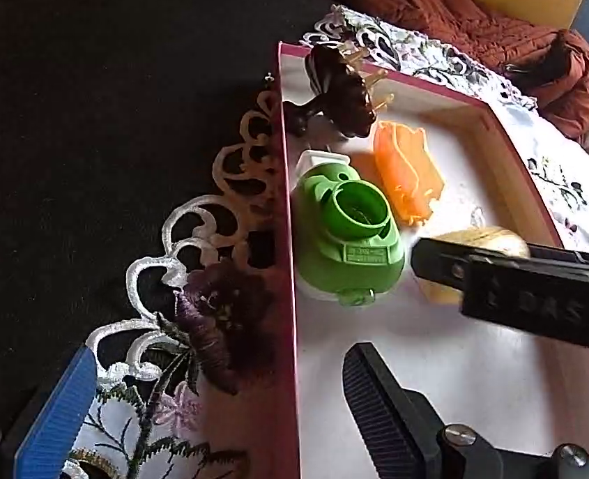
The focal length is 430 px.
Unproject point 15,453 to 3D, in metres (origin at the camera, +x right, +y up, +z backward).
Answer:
(-0.051, -0.042, -0.061)

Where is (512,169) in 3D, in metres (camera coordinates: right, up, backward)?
(0.168, 0.051, -0.293)

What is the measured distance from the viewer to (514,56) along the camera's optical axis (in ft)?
2.053

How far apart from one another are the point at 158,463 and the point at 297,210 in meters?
0.116

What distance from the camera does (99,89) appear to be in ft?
0.795

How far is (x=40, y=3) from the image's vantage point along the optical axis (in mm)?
293

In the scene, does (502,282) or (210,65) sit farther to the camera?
(210,65)

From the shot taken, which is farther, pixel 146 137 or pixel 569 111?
pixel 569 111

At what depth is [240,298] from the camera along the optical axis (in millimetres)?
185

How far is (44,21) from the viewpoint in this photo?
10.88 inches

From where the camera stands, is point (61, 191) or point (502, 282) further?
point (61, 191)

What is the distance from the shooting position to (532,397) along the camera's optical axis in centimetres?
20.0

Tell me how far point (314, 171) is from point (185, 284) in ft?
0.262

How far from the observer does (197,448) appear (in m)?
0.140

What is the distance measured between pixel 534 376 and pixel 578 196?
0.818ft

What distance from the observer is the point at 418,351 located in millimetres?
195

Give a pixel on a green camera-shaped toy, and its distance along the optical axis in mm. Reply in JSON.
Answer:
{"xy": [345, 244], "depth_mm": 173}

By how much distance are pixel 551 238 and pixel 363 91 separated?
0.158m
